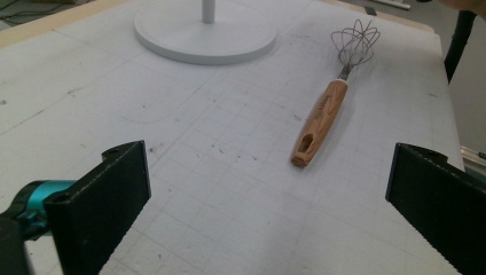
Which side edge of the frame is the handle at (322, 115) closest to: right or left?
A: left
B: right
B
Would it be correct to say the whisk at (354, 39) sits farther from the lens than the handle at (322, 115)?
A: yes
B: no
A
